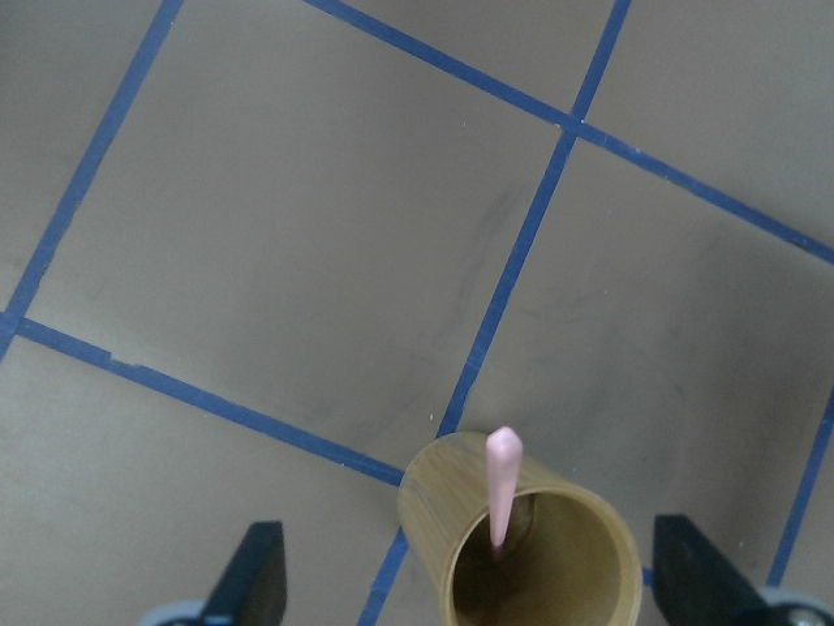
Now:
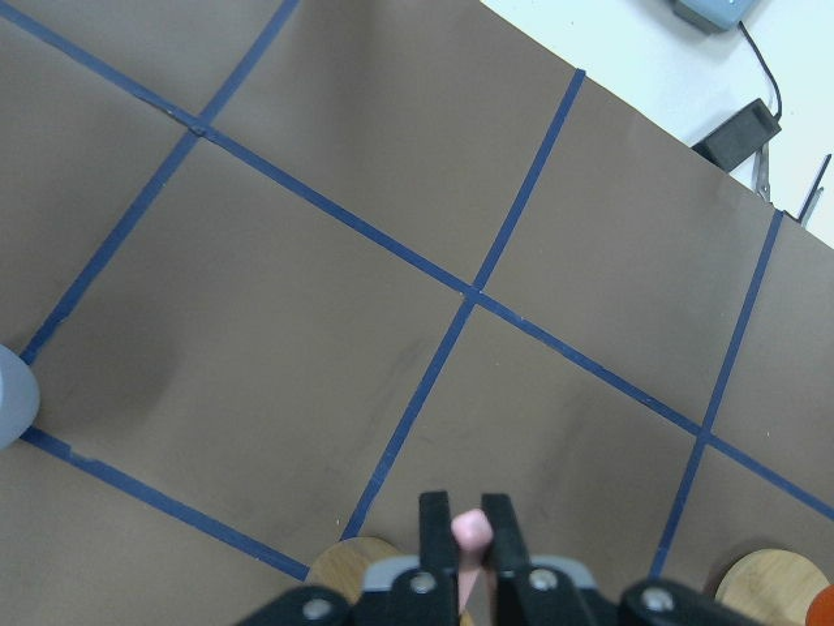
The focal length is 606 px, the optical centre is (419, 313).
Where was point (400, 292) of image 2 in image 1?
[480, 132]
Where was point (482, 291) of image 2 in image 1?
[584, 120]
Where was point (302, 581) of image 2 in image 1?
[397, 486]
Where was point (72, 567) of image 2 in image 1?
[134, 488]
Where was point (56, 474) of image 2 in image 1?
[99, 385]
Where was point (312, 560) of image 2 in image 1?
[406, 462]
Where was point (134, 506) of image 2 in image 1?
[194, 415]
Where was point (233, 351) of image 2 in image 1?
[283, 224]
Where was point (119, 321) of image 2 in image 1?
[142, 199]
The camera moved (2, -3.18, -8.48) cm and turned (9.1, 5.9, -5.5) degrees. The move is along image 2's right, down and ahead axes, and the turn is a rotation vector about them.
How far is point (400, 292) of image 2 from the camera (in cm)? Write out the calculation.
Match in image 1: (480, 132)
Lens distortion: small
With the camera's turn undone = (480, 132) rotated by (-9.1, -5.9, 5.5) degrees = (428, 237)
Parallax in y = 237 - 292 = -55 px
Pixels from centre = 237 - 313 = -76 px
Depth = (focal length * move down - pixels from centre * move ahead) / parallax = (606 * (-3.18) - (-76) * (-8.48)) / (-55) = (-1927.08 - 644.48) / (-55) = -2571.56 / (-55) = 46.8 cm
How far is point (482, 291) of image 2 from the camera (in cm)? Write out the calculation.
Match in image 1: (584, 120)
Lens distortion: small
With the camera's turn undone = (584, 120) rotated by (-9.1, -5.9, 5.5) degrees = (526, 237)
Parallax in y = 237 - 291 = -54 px
Pixels from centre = 237 - 313 = -76 px
Depth = (focal length * move down - pixels from centre * move ahead) / parallax = (606 * (-3.18) - (-76) * (-8.48)) / (-54) = (-1927.08 - 644.48) / (-54) = -2571.56 / (-54) = 47.6 cm
